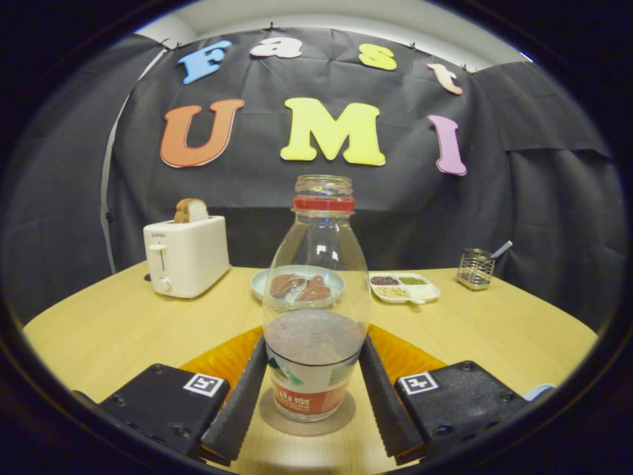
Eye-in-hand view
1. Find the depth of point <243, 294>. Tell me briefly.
Measured from the camera, point <243, 294> is 421 mm away.
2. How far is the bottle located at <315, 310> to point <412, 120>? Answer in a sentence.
The direct distance between the bottle located at <315, 310> and point <412, 120> works out to 886 mm.
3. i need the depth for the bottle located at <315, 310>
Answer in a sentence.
The range from the camera to the bottle located at <315, 310> is 95 mm.
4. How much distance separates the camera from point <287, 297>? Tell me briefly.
By my estimate, point <287, 297> is 99 mm from the camera.
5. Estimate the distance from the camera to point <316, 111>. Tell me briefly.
Point <316, 111> has a depth from the camera of 628 mm.
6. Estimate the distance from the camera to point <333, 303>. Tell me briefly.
The camera sees point <333, 303> at a depth of 96 mm.
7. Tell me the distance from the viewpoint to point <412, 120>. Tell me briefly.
In camera coordinates, point <412, 120> has a depth of 652 mm.
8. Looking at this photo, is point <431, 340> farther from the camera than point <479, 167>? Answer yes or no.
no
